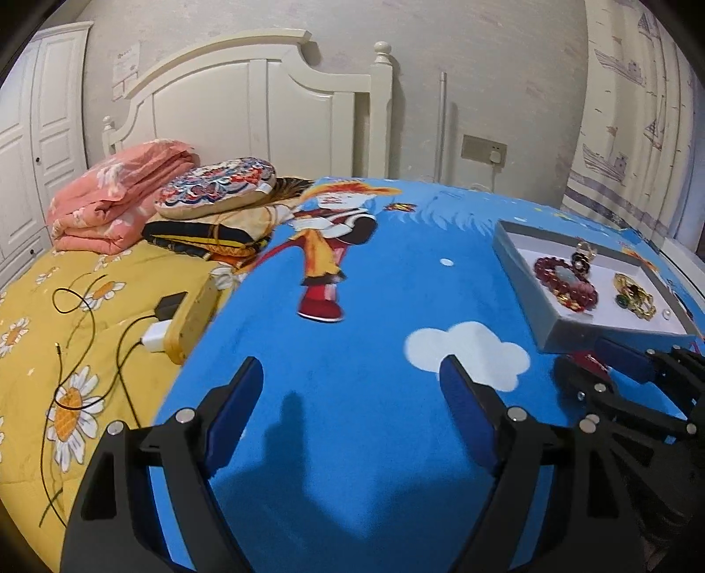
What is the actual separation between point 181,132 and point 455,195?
115.4 cm

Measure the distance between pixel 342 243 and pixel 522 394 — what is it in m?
0.216

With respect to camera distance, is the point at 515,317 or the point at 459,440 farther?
the point at 515,317

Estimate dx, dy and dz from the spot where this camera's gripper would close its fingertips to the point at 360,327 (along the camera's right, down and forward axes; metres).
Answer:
(0.006, -0.010, 0.053)

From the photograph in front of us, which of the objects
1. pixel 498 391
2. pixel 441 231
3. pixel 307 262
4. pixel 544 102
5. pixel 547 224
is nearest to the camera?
pixel 498 391

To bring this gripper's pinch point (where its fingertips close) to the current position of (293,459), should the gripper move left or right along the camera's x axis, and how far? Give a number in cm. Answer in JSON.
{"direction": "left", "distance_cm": 2.8}

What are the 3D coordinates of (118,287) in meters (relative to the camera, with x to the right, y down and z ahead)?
(-0.547, -0.006, 0.465)

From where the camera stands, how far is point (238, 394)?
0.278ft

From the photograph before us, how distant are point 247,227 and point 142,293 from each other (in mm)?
281

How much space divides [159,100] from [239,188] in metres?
0.874

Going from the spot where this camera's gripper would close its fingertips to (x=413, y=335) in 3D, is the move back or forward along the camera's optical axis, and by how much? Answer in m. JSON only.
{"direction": "forward", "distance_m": 0.047}

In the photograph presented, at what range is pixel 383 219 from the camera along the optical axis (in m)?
0.331

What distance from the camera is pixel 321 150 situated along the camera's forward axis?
88.2 centimetres

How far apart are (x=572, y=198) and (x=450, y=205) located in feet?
1.986

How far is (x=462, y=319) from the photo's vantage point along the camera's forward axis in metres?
0.190

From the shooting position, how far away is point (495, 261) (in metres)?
0.260

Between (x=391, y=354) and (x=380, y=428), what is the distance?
5.1 centimetres

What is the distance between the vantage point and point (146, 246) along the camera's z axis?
649mm

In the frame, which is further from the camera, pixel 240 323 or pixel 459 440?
pixel 240 323

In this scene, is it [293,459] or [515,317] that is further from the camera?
[515,317]

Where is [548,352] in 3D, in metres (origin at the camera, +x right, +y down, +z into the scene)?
(0.143, 0.046, 0.157)

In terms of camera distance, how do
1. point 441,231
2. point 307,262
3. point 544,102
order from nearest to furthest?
point 307,262, point 441,231, point 544,102

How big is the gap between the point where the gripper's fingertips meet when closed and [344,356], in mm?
33

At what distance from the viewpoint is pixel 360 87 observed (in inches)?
28.09

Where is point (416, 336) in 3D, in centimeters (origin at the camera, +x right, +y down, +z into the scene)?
(4.3, 3.1, 17.6)

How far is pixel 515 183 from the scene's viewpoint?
852 mm

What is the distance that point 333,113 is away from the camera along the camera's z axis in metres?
0.791
